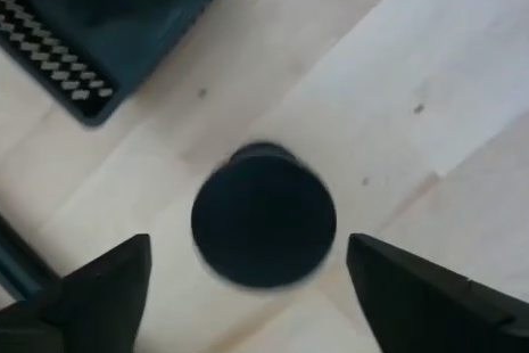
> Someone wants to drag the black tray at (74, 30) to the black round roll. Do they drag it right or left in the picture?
right
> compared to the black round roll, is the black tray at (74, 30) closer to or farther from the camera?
farther
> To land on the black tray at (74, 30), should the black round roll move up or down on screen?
up
